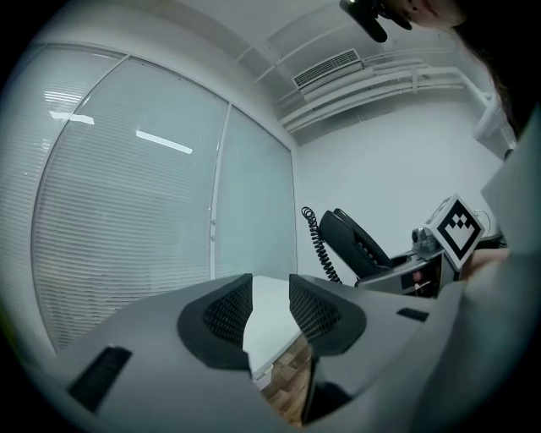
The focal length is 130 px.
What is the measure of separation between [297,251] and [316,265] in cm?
28.4

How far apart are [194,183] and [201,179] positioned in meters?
0.06

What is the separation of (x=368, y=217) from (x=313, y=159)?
1.12m

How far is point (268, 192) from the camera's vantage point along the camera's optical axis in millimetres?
1291

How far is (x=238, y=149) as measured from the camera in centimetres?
106.4

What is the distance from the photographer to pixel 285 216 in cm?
145.3

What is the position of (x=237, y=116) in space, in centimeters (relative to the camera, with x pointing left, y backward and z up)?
(35.4, -110.0, 102.8)

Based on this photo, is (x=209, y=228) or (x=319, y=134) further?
(x=319, y=134)

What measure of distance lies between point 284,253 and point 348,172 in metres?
1.28

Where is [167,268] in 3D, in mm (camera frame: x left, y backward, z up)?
(554, -544, -284)

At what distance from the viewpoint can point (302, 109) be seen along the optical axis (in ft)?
5.23

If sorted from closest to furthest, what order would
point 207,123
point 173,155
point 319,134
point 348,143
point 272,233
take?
1. point 173,155
2. point 207,123
3. point 272,233
4. point 348,143
5. point 319,134

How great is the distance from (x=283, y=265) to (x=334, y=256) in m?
0.60

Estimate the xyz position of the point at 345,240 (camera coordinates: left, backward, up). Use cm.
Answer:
(-11.1, -17.5, -3.8)

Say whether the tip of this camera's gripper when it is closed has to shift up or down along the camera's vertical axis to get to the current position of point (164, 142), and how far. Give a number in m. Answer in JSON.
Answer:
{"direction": "up", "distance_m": 0.502}

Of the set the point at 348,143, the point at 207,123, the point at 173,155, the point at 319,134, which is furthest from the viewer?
the point at 319,134

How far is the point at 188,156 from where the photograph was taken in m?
0.71

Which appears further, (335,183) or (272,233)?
(335,183)

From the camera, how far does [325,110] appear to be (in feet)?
4.91

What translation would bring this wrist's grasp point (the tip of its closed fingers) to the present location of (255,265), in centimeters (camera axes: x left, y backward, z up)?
(13.7, -90.0, -35.7)

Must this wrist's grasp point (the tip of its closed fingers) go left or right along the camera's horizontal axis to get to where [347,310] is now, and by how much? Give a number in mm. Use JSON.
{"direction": "right", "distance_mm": 33}

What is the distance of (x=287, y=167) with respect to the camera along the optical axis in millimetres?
1707

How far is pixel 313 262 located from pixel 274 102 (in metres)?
2.60

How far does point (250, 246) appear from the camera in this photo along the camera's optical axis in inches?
39.59

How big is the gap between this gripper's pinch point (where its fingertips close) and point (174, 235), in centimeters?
73.9

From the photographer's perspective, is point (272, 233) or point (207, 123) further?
point (272, 233)

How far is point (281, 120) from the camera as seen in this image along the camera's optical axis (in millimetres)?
1830
